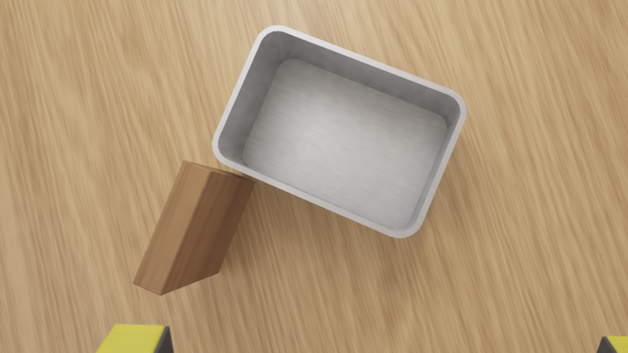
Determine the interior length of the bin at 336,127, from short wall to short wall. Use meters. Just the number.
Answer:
0.156
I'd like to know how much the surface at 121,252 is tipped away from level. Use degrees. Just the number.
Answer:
0
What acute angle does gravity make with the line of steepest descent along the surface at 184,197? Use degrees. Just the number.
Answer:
90
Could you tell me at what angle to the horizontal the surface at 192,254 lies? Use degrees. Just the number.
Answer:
90
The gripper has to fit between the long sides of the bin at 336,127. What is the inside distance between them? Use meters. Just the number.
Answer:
0.104
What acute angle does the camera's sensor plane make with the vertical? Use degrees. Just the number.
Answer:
81
